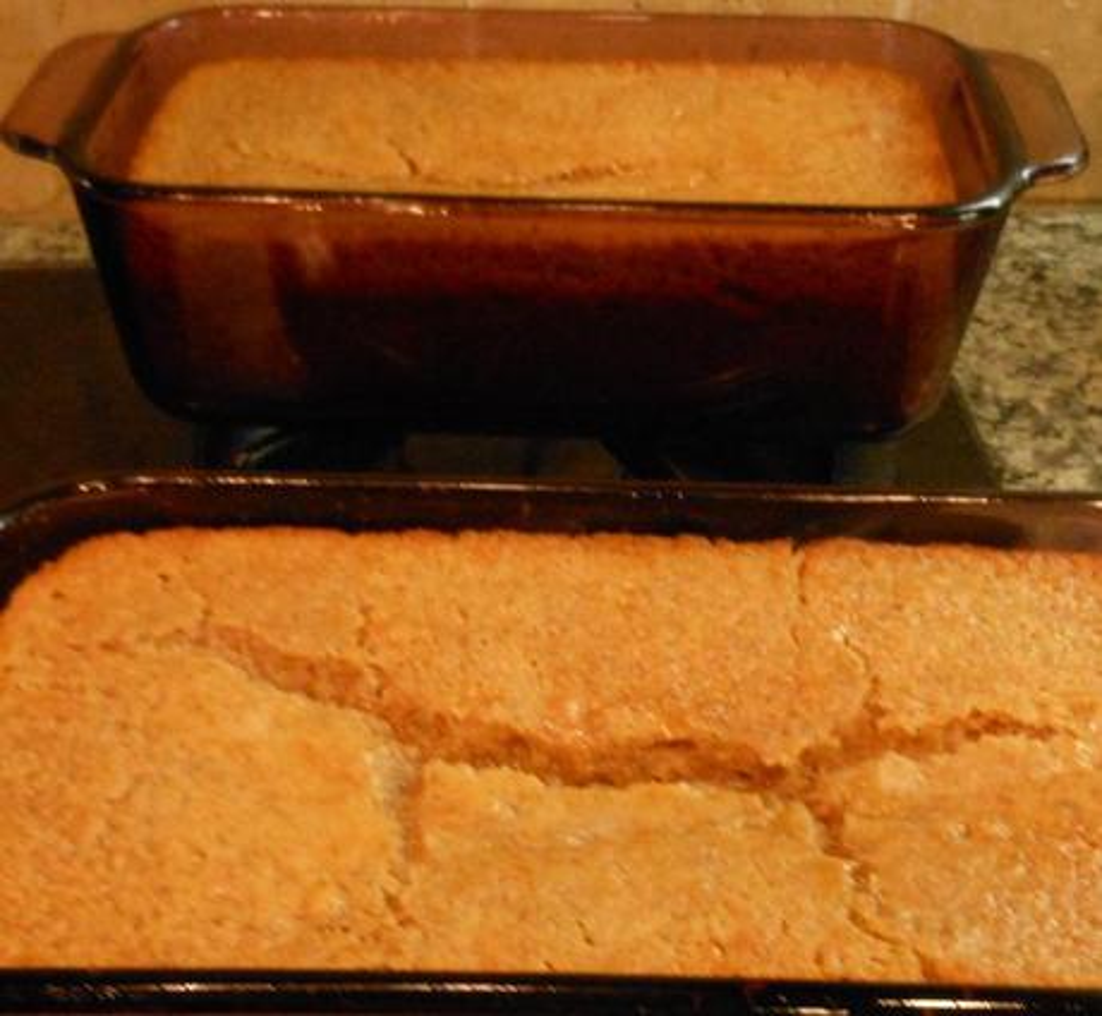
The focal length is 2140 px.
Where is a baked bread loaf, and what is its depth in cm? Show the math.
Pixel: (556, 130)
Edge pixels: (154, 123), (937, 137)
Apparent size = √((937 − 154)² + (137 − 123)²) = 783 px
Actual size ≈ 21.3 cm
Distance = focal length × actual size ÷ apparent size = 2140 × 21.3 ÷ 783 = 58.2 cm
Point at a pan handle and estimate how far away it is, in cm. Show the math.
Pixel: (1040, 118)
Edge pixels: (1009, 53), (1067, 176)
Apparent size = √((1067 − 1009)² + (176 − 53)²) = 136 px
Actual size ≈ 3.4 cm
Distance = focal length × actual size ÷ apparent size = 2140 × 3.4 ÷ 136 = 53.5 cm
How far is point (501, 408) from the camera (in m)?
0.545
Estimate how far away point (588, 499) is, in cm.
47.1
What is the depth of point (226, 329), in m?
0.529
